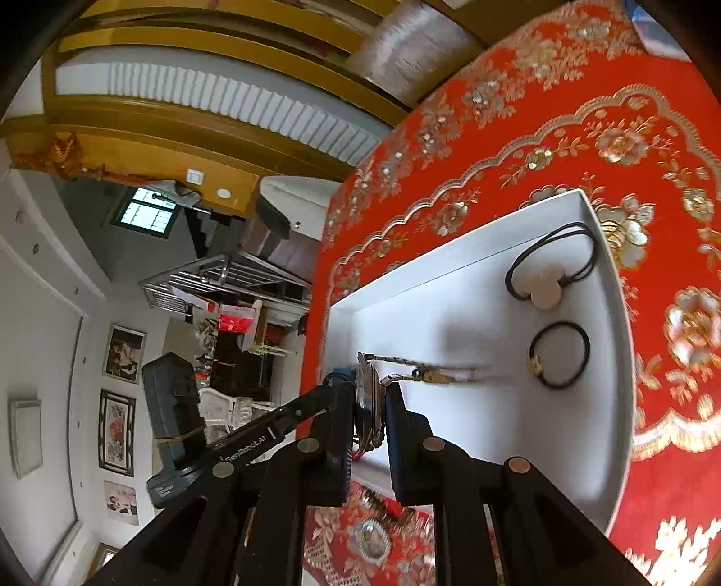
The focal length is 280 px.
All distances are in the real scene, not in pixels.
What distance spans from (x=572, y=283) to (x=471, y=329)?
0.094 meters

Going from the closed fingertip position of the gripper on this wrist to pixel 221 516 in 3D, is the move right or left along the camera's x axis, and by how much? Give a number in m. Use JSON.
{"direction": "left", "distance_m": 0.036}

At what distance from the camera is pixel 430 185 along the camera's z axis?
316 mm

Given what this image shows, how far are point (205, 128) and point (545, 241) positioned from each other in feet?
3.931

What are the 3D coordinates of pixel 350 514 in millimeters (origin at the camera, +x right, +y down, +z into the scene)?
(-17, 245, 289)

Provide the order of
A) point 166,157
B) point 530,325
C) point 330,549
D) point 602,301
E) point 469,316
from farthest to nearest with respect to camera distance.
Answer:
point 166,157
point 330,549
point 469,316
point 530,325
point 602,301

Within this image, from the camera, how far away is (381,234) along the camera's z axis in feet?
1.272

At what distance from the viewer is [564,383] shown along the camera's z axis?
0.461ft

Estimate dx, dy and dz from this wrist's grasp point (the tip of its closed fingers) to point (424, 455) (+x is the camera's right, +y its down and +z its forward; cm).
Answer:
(1.7, 0.4, -5.5)

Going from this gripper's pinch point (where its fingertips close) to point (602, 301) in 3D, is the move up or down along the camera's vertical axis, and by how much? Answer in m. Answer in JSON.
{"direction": "up", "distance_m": 0.048}

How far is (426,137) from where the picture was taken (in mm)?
345

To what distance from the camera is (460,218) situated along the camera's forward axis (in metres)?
0.260

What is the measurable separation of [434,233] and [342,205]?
33.5 cm

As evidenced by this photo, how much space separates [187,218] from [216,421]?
3260 mm

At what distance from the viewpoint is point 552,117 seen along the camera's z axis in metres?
0.167

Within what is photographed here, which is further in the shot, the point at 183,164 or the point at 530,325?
the point at 183,164

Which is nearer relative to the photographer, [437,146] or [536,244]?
[536,244]

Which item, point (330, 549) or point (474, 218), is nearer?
point (474, 218)

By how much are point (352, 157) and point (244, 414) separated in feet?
9.172

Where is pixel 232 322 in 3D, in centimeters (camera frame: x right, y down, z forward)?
(-138.0, 2.1, 270.5)

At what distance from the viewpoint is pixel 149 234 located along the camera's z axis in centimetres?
349.0

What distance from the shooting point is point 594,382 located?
0.123m

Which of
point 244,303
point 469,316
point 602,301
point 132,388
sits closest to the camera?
point 602,301

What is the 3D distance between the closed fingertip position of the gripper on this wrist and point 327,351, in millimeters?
249

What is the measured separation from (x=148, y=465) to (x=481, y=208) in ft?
15.585

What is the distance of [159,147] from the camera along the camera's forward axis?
742 mm

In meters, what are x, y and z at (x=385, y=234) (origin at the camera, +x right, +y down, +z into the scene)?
(0.031, -0.121, 0.380)
